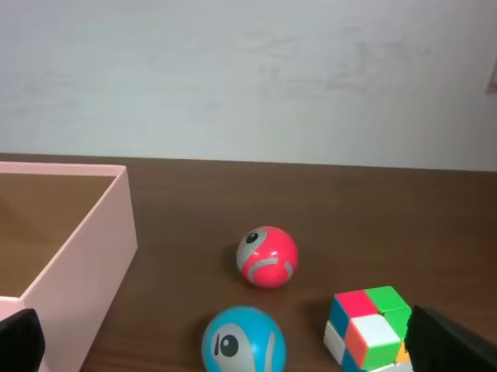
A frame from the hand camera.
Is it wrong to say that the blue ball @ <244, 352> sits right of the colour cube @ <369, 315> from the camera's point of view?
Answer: yes
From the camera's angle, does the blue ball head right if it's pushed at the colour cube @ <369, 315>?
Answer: yes
